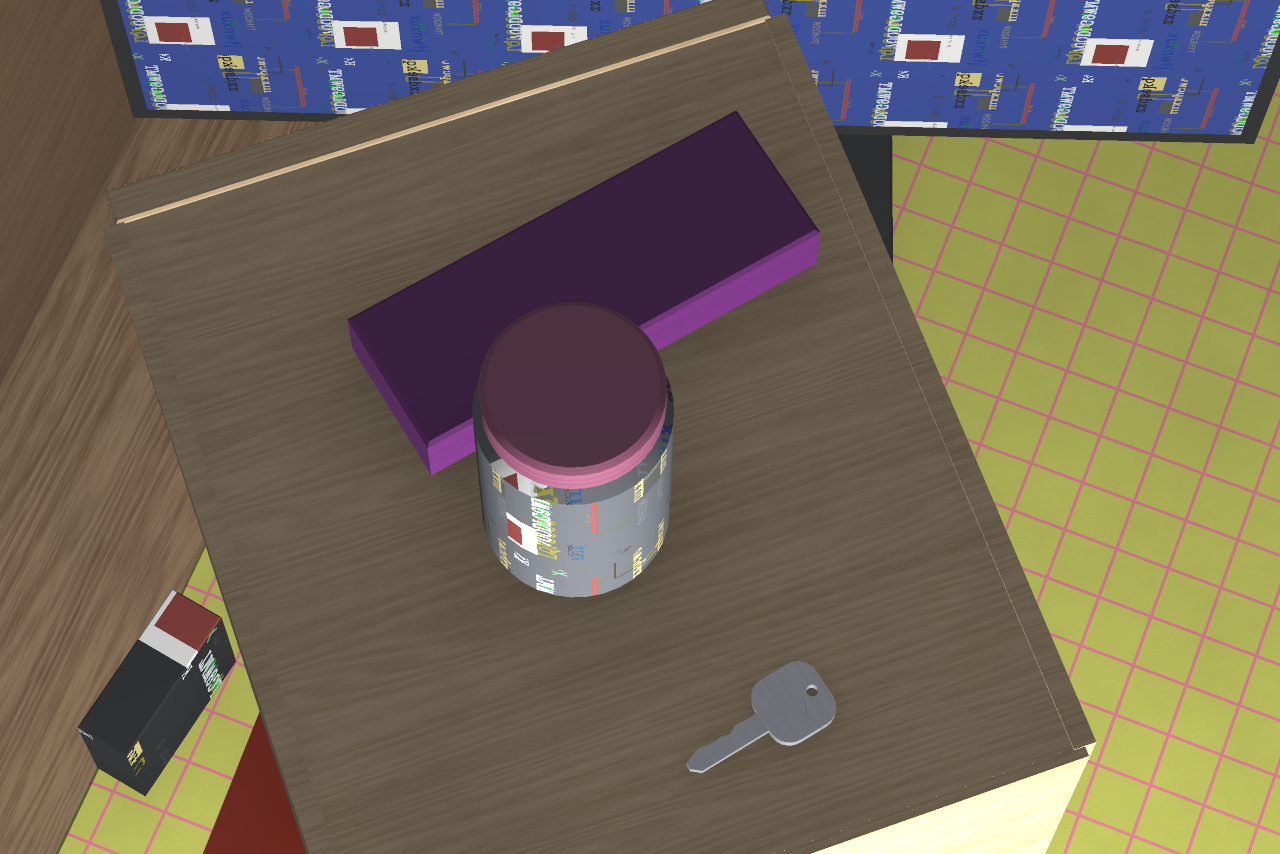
Compare the depth of the surface at (950, 89) and the block at (596, 248); which is closer to the camera? block at (596, 248)
How far is the box at (158, 692) away from the jar at (574, 449) (feet)? Just the number. 2.3
In this image, which is closer: the surface at (419, 651) or the surface at (1074, 353)? surface at (419, 651)
What's the camera's distance to the box at (158, 692) (feet)? Just the number. 5.5
Are the camera and the jar at (574, 449) separated by more than 8 feet? (yes/no) no
